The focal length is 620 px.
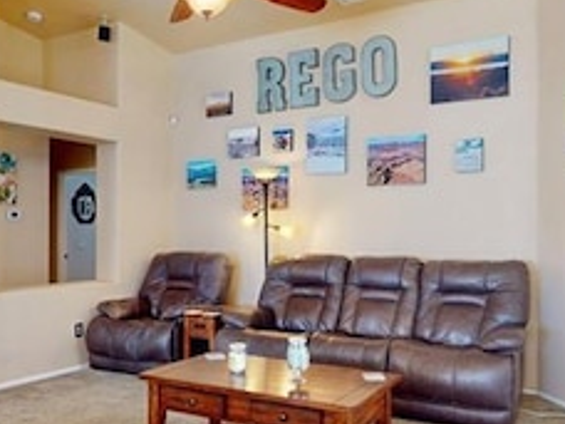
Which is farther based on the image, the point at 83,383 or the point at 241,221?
the point at 241,221

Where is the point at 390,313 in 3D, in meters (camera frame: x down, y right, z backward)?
(0.77, 0.82, -4.62)

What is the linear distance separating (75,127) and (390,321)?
10.4 ft

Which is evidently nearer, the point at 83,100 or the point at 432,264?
the point at 432,264

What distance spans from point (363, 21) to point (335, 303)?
2.47 metres

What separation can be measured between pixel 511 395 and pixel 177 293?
10.3 feet

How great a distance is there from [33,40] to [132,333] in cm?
331

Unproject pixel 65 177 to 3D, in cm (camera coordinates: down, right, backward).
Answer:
(-38, -243, -695)

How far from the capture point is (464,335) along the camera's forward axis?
4.24 m

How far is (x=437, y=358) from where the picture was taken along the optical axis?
3882mm

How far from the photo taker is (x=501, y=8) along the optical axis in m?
4.80

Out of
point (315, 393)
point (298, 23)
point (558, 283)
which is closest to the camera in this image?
point (315, 393)

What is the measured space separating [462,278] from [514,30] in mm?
1946

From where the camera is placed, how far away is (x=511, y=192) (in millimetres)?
4770

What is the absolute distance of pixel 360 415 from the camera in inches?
110

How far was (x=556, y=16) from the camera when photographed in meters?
4.40

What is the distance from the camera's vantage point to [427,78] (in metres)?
5.11

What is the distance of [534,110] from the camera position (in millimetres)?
4678

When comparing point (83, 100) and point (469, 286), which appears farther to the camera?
point (83, 100)

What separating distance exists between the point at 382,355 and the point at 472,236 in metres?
1.43

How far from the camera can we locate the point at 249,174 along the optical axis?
6.00 m

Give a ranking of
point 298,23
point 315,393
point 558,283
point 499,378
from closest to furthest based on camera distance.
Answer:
1. point 315,393
2. point 499,378
3. point 558,283
4. point 298,23

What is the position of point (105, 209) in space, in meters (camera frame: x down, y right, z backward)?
(-0.01, -1.70, -5.94)
